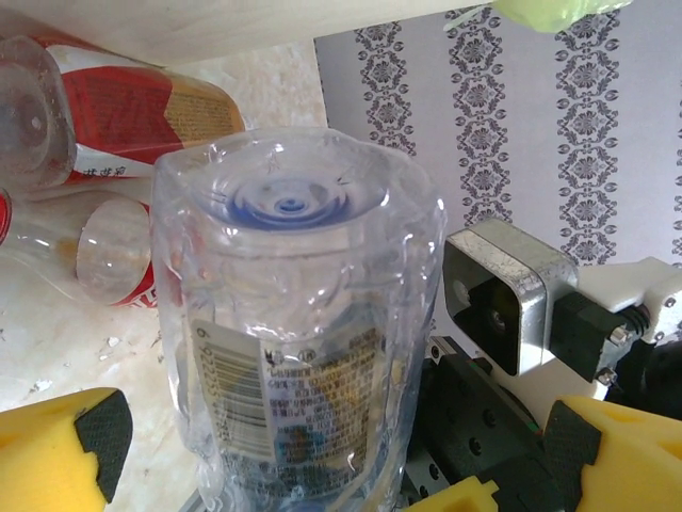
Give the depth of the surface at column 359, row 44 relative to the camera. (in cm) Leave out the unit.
62.9
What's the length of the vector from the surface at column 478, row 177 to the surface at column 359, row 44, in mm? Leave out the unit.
270
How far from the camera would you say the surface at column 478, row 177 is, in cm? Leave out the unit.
62.6
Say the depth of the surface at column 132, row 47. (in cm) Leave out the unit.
22.0
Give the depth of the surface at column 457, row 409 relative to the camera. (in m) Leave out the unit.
0.166
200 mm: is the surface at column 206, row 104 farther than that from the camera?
yes
